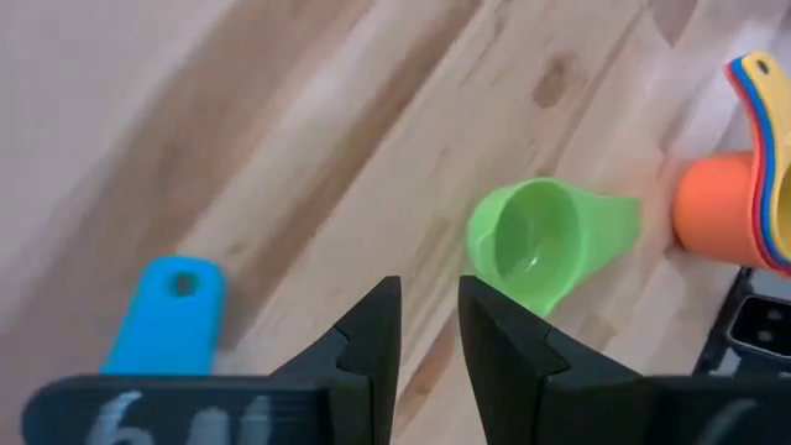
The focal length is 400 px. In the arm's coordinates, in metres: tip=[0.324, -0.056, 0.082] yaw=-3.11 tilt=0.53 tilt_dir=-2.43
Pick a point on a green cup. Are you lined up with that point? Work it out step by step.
Green cup: at (550, 230)
Going straight down, the gripper lands at: (339, 261)
Gap right in the image: about 0.118 m
Gap up in the image: about 0.013 m
Image right, in the arm's axes = (cos(yaw), sin(yaw)) = (cos(-3.11), sin(-3.11)) = (-1.000, -0.032)
Image up, in the arm's axes = (-sin(yaw), cos(yaw)) = (0.032, -1.000)
Move = gap right * image right + gap up * image up = 0.118 * (-1.000, -0.032) + 0.013 * (0.032, -1.000) = (-0.118, -0.017) m
Goal = tip + move = (0.324, -0.056) + (-0.118, -0.017) = (0.206, -0.073) m
Distance to move = sqrt((-0.118)^2 + (-0.017)^2) = 0.119 m
Lined up (within 0.02 m)? 0.119 >= 0.02, so no
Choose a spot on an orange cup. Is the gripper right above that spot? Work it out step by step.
Orange cup: at (712, 205)
Going straight down, the gripper lands at: (339, 261)
Gap right in the image: about 0.248 m
Gap up in the image: about 0.028 m
Image right, in the arm's axes = (cos(yaw), sin(yaw)) = (cos(-3.11), sin(-3.11)) = (-1.000, -0.032)
Image up, in the arm's axes = (-sin(yaw), cos(yaw)) = (0.032, -1.000)
Move = gap right * image right + gap up * image up = 0.248 * (-1.000, -0.032) + 0.028 * (0.032, -1.000) = (-0.247, -0.036) m
Goal = tip + move = (0.324, -0.056) + (-0.247, -0.036) = (0.077, -0.092) m
Distance to move = sqrt((-0.247)^2 + (-0.036)^2) = 0.250 m
Lined up (within 0.02 m)? 0.250 >= 0.02, so no
